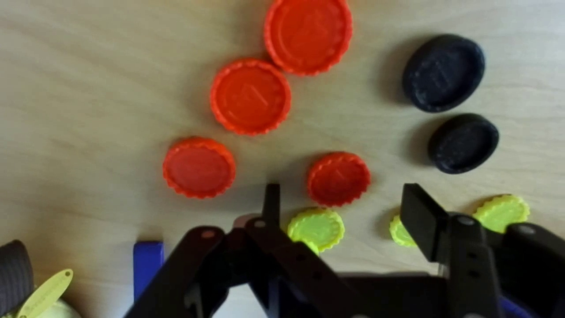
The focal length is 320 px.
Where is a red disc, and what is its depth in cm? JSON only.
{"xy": [340, 173], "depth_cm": 15.9}
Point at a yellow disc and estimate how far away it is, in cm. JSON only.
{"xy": [316, 228], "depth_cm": 17.9}
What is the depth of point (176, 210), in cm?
16.7
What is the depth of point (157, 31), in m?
0.115
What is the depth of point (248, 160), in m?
0.154
